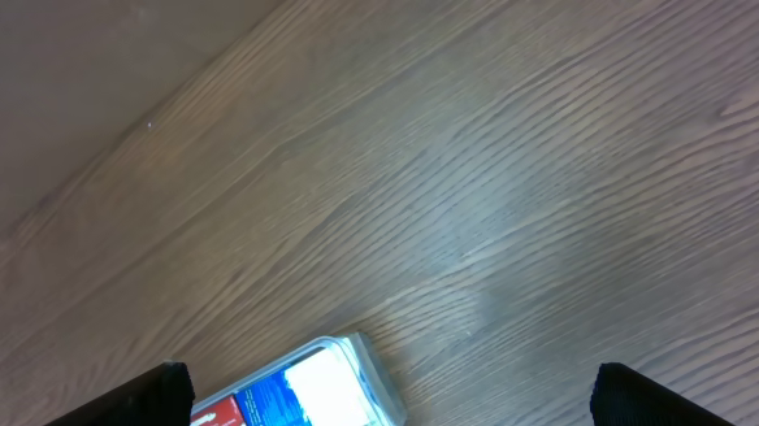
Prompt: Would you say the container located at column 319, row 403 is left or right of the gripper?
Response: left

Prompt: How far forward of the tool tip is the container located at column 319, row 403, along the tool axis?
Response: about 247 mm

